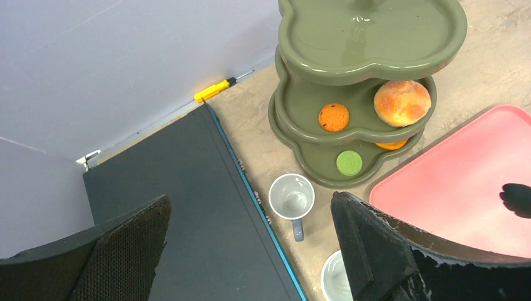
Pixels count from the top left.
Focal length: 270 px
From the wrist camera's view, on which side of the gripper, right or left, could another object sit while sharing the small grey mug at pixel x=292, y=192's side?
Answer:
right
Assuming the lens faces north, is the small grey mug at pixel x=292, y=192 west or east of the bun-like sweet at pixel x=402, y=100?
Answer:
west
If objects were handed over in order from the top of the image to the bottom, which of the orange round at pixel x=334, y=116 or the small grey mug at pixel x=292, y=192 would be handed over last?
Answer:
the small grey mug
